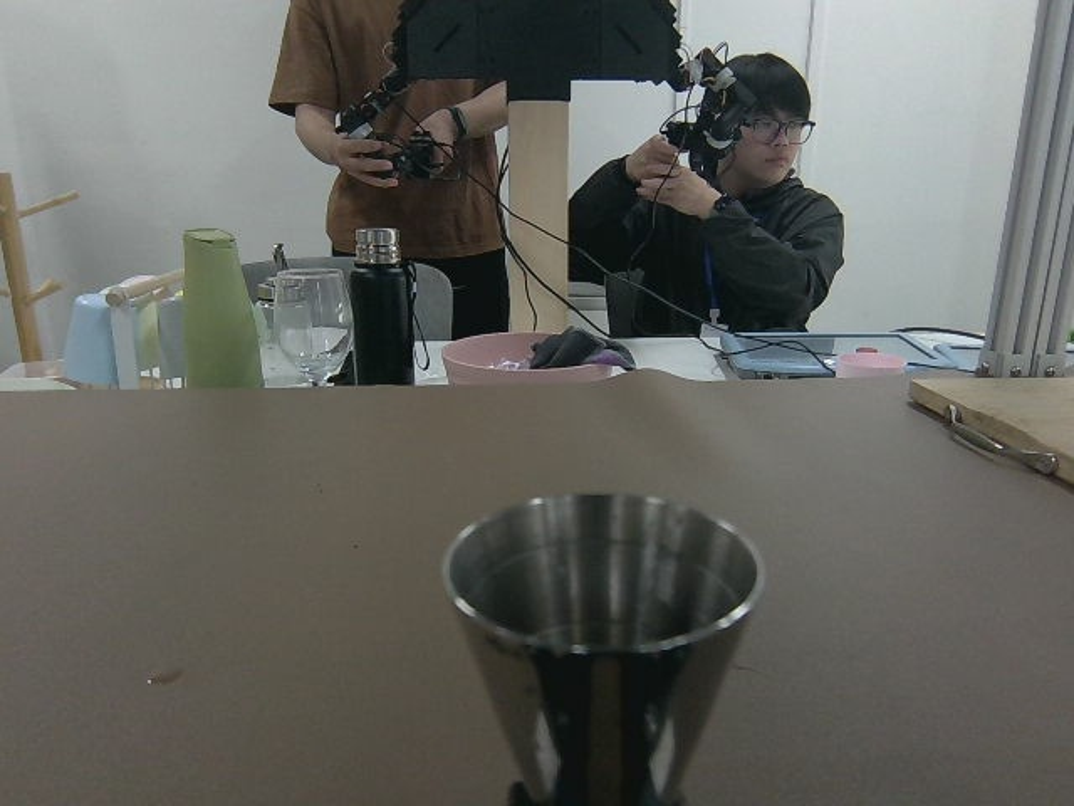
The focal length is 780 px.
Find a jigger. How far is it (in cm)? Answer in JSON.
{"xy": [601, 622], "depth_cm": 18.1}
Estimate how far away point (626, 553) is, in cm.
18.3
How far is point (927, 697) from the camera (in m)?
0.286
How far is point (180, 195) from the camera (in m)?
2.411
